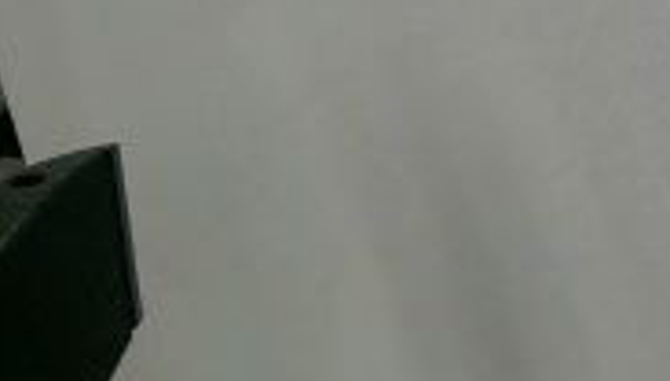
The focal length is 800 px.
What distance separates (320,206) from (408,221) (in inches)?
0.98

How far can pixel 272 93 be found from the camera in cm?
23.1

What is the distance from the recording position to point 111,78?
0.789 ft

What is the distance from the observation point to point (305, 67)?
23.1cm

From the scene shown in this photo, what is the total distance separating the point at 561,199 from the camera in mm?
213

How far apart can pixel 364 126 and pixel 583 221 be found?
6.6 centimetres

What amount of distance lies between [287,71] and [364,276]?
0.206 feet

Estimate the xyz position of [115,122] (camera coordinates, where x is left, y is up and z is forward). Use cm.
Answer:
(6.3, 2.0, 23.8)

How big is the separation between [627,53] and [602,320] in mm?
74

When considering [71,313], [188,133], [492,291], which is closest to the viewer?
[71,313]

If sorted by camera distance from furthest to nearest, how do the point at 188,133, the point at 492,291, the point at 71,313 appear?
the point at 188,133 → the point at 492,291 → the point at 71,313

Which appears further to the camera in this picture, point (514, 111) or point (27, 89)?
point (27, 89)

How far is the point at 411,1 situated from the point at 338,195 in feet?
0.20

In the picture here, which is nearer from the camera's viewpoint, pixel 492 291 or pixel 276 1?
pixel 492 291

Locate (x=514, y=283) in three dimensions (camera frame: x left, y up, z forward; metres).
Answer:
(-0.048, -0.025, 0.213)

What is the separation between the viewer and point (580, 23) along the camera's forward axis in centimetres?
21.9

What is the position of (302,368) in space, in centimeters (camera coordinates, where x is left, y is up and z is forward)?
(0.8, -4.7, 22.0)

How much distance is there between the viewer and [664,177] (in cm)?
21.0

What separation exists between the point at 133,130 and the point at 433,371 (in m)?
0.11

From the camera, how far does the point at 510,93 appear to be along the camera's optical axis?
219mm

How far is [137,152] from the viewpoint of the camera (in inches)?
9.29

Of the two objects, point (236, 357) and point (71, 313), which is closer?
point (71, 313)

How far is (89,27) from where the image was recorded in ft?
0.80
